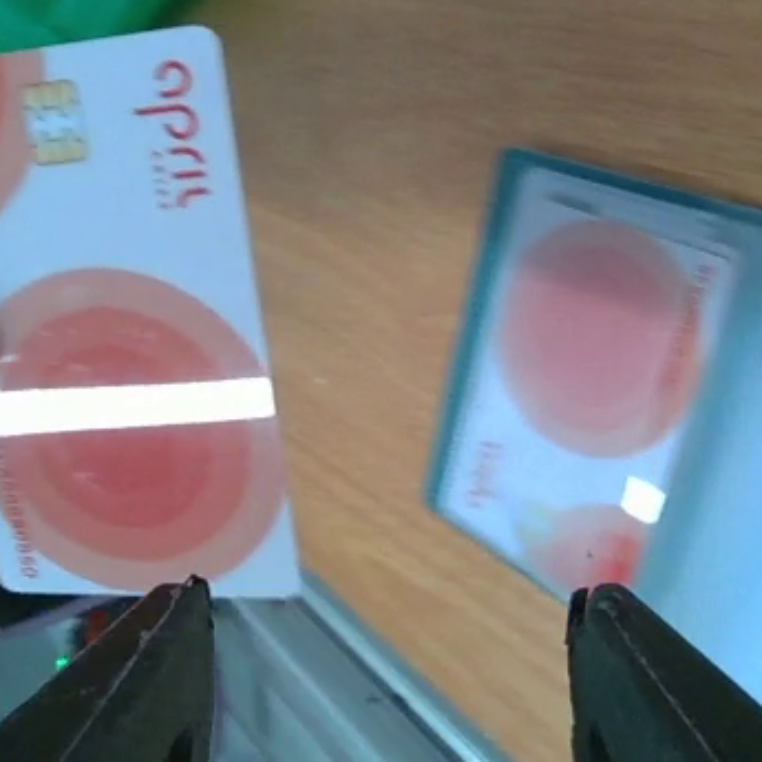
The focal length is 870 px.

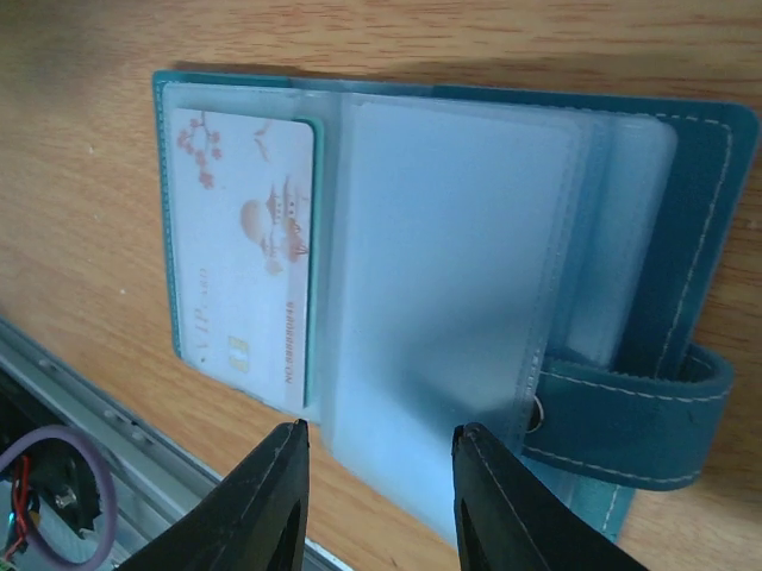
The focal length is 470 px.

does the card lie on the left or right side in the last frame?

left

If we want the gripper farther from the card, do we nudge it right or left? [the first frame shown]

right

